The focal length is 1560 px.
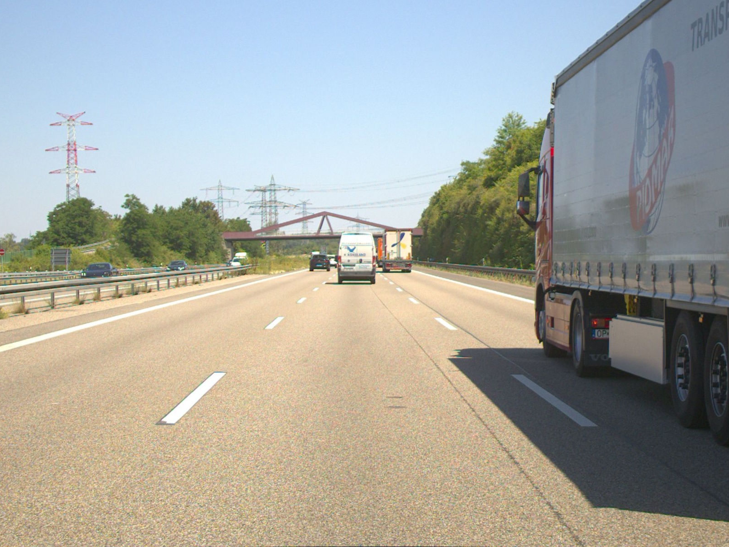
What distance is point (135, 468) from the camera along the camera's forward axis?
11196mm

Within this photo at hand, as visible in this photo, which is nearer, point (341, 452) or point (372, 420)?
point (341, 452)

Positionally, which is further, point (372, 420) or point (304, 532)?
point (372, 420)

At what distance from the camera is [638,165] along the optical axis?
16.4m

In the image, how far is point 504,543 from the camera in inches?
331

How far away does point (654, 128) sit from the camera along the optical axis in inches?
605

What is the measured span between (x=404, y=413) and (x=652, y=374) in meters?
2.62

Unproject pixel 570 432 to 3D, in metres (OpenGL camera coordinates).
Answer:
(1.82, -1.39, -13.81)

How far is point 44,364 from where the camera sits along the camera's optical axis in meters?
21.1

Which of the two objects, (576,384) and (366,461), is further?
(576,384)

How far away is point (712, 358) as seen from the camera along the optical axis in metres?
12.9

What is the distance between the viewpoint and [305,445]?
12592 mm

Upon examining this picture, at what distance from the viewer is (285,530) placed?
8.76 metres

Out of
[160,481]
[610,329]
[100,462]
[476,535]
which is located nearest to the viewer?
[476,535]

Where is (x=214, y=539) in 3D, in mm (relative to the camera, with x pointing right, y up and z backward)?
(-813, -1433, -8481)

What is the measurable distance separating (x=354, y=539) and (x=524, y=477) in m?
2.68

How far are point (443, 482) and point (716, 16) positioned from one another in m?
4.86

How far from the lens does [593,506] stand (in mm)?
9696

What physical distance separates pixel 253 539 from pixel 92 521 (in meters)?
1.04

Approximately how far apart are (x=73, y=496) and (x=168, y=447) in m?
2.45

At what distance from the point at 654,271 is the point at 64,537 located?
26.3 feet

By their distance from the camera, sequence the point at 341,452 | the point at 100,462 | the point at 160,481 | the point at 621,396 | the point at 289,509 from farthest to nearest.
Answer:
1. the point at 621,396
2. the point at 341,452
3. the point at 100,462
4. the point at 160,481
5. the point at 289,509

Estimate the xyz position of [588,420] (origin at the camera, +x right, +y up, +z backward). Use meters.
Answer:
(2.10, -1.37, -14.65)
